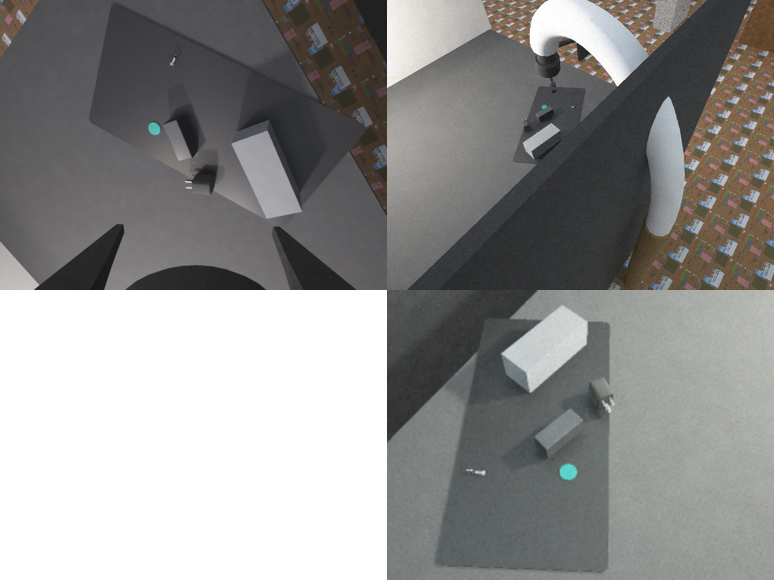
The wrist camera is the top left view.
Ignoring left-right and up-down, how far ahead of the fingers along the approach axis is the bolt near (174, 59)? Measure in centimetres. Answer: 28.6
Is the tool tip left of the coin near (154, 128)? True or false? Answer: false
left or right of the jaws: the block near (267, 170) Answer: right
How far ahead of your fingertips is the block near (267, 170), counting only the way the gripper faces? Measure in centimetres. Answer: 19.4
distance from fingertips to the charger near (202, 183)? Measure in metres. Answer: 0.270
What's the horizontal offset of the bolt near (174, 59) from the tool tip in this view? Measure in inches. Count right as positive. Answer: -1.6
